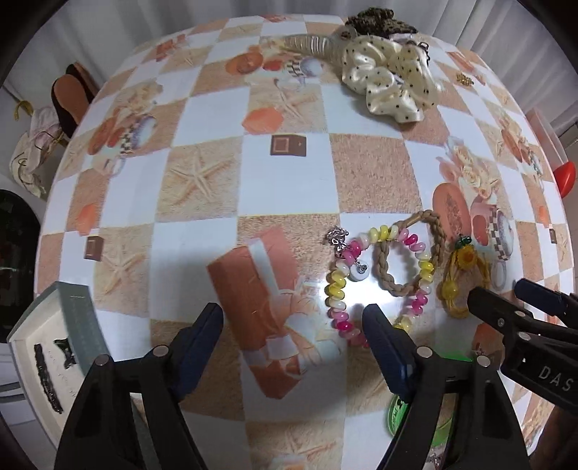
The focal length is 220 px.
i need the depth for the surface at (426, 254)
Answer: ~127 millimeters
What's the camera-distance offset of the surface at (442, 84) beyond the surface at (180, 207)?
Answer: ~36 millimeters
How far does the camera sit from the surface at (116, 331)?
Answer: ~119 millimeters
distance from camera to the surface at (127, 117)?
Answer: ~161 millimeters
If you stretched a string from the surface at (263, 418) straight to the surface at (180, 207), how long would it be?
Answer: ~151 millimeters
How much distance separates the camera from the surface at (263, 418)?
Answer: ~109 millimeters
How far does the camera sit from the surface at (271, 409)?
Answer: ~111 millimeters
distance the surface at (116, 331) and the surface at (271, 409)
Answer: ~124 millimeters
